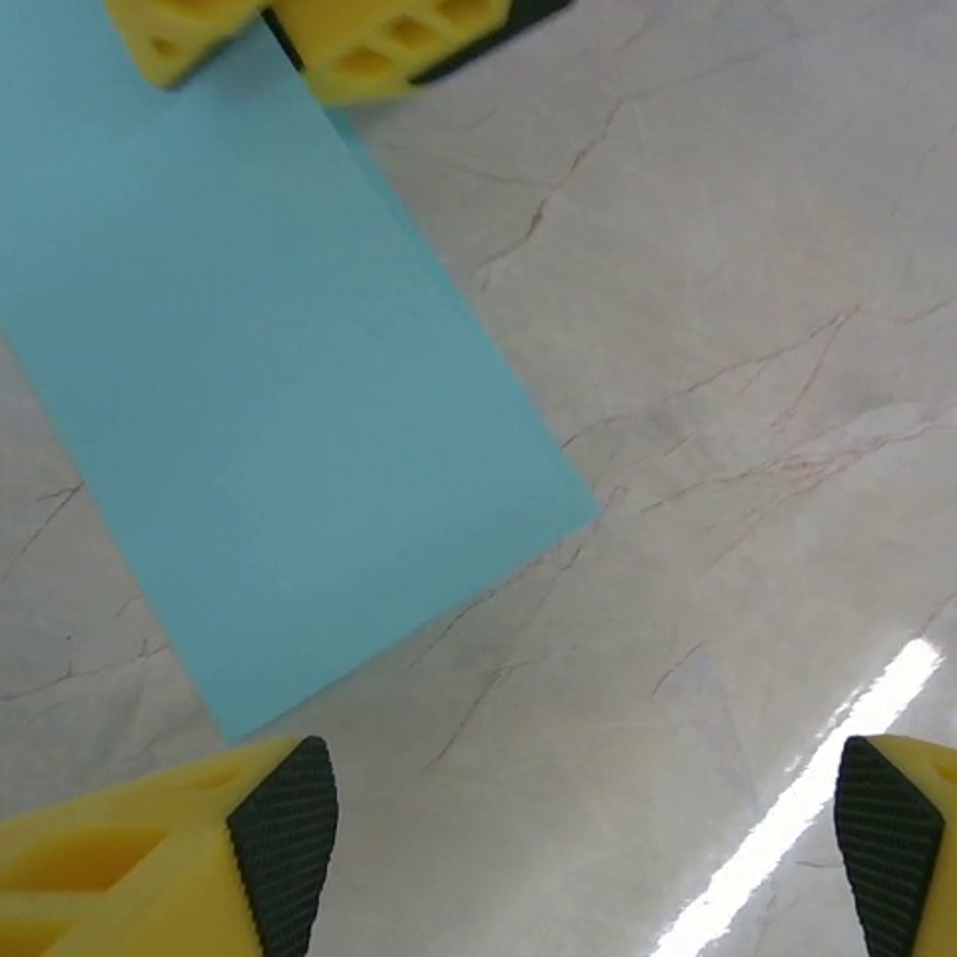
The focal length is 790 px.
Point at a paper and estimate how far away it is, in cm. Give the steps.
Location: (306, 443)
Edges: (45, 402), (390, 191)
Size in pixels = √((390 - 45)² + (402 - 191)²) = 404 px
Physical size ≈ 9.4 cm
Distance = focal length × physical size / size in pixels = 790 × 9.4 / 404 = 18.4 cm
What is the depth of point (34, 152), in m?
0.186
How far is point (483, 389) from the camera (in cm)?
19.0
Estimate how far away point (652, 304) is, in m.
0.202
